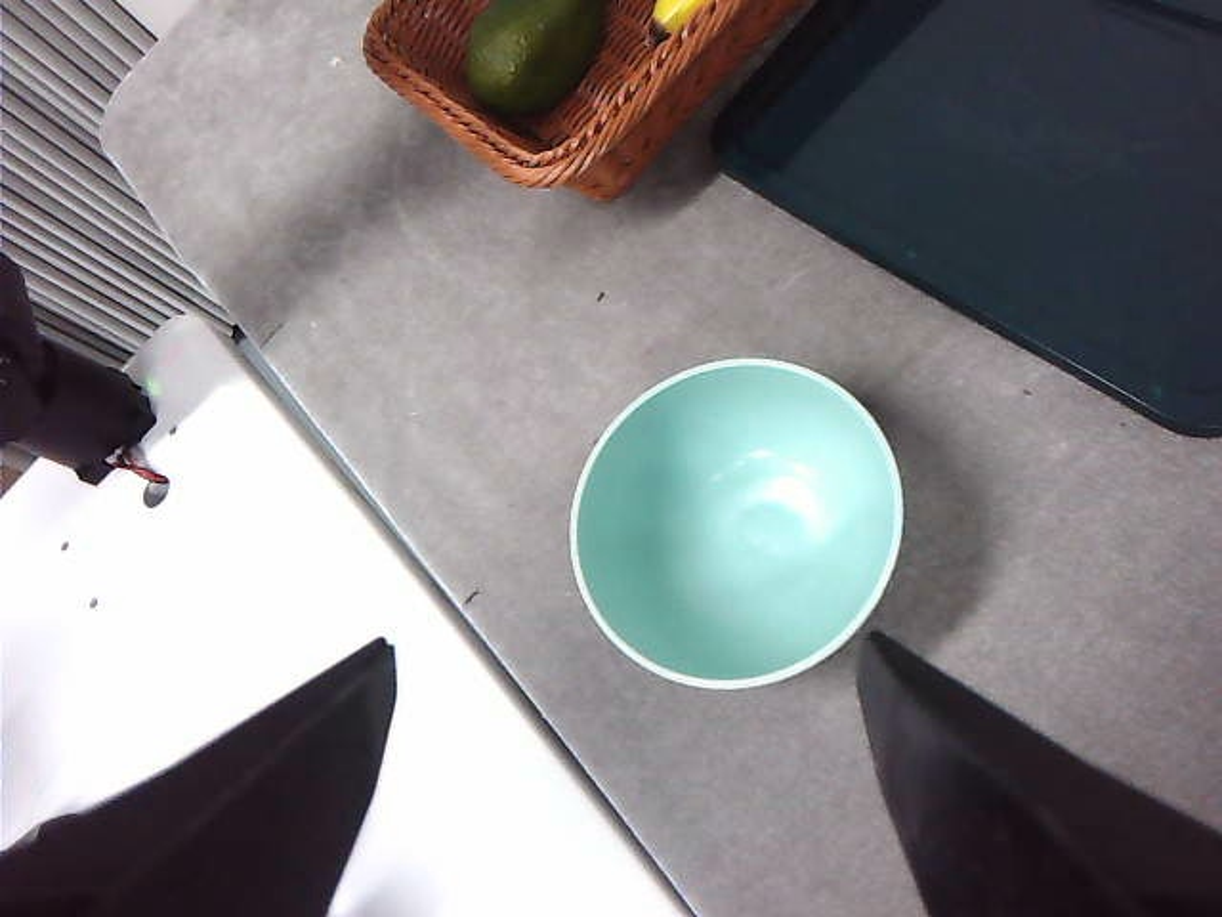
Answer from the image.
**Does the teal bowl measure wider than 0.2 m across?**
No

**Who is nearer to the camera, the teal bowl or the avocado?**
The teal bowl

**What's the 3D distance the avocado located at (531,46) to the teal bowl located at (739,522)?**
~0.273 m

